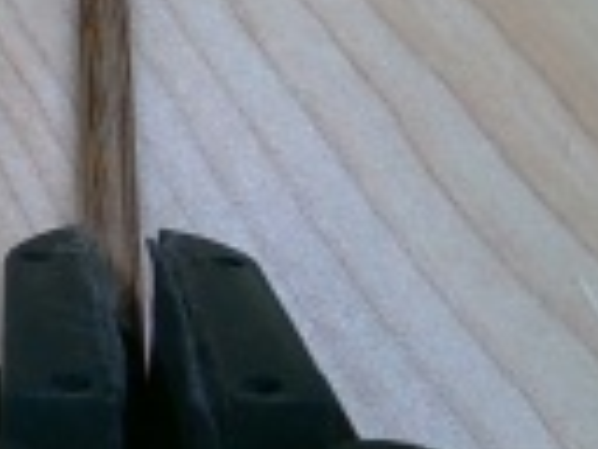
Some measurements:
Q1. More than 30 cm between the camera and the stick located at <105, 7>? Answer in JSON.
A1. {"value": false}

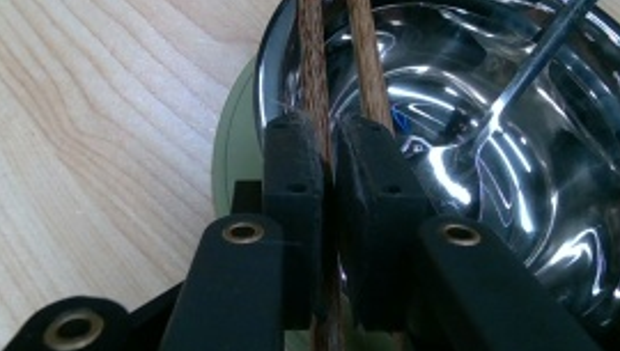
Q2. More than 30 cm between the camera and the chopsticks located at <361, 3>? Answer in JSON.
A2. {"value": false}

